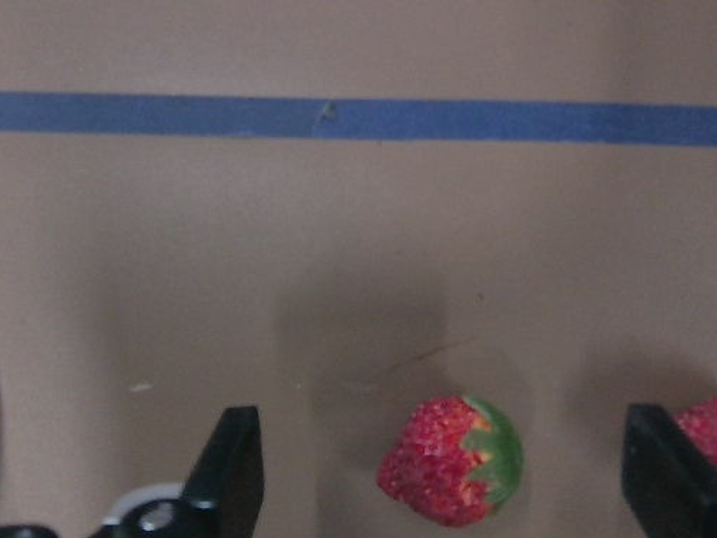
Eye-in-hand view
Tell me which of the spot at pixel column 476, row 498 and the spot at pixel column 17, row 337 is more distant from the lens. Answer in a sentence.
The spot at pixel column 17, row 337 is more distant.
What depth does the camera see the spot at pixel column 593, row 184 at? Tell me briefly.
Estimated at 6.5 in.
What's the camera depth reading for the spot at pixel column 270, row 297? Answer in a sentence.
The depth is 6.9 in.
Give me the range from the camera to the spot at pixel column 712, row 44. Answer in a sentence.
I'd say 6.1 in.
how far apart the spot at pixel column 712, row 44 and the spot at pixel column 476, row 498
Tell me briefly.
Roughly 4.8 in.
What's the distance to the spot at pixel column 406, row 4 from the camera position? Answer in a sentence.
The camera is 6.2 in from the spot at pixel column 406, row 4.
